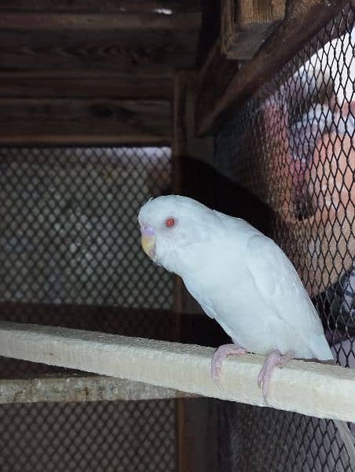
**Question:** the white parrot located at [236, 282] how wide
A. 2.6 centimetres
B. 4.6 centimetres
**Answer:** B

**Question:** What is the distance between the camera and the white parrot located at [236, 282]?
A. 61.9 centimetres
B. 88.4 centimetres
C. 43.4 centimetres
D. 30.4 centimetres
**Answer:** C

